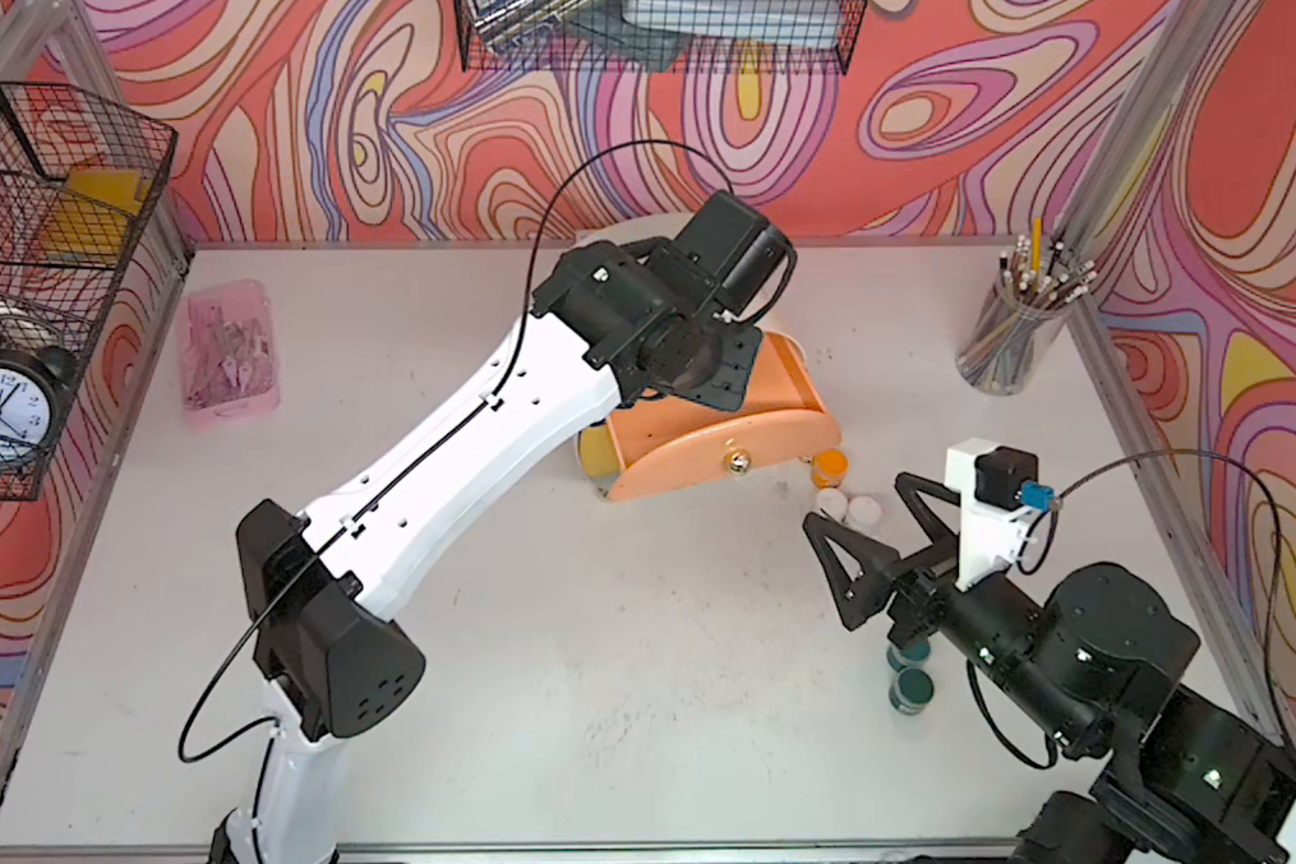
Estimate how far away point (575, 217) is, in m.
1.242
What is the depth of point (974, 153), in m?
1.165
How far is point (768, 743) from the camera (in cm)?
83.6
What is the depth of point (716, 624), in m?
0.914
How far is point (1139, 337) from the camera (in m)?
1.134
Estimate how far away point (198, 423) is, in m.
1.062
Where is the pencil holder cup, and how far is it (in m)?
(1037, 281), 0.969 m
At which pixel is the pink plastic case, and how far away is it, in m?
(226, 357), 1.091 m
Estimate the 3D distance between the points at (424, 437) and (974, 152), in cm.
92.0
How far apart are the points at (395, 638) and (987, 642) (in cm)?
37.0
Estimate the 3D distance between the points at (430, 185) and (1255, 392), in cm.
93.9
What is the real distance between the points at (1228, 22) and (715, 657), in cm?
84.0
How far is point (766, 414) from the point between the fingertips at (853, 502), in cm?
10.1
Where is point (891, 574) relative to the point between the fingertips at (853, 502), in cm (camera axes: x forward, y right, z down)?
-10.2, -0.5, 2.8
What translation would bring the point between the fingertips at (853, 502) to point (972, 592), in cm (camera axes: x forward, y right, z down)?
-9.1, 5.0, 4.2
